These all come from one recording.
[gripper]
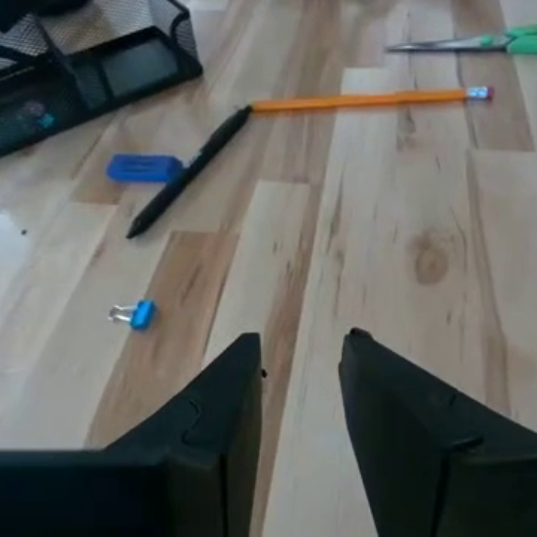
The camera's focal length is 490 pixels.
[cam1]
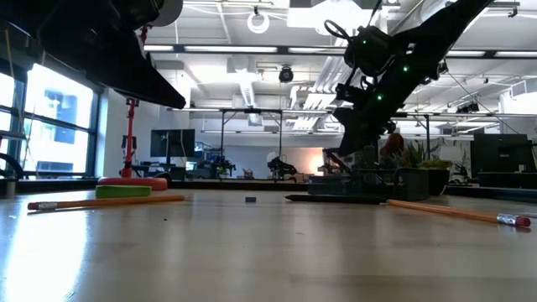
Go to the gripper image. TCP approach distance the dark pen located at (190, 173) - 22.4 cm
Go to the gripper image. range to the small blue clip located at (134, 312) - 25.3 cm
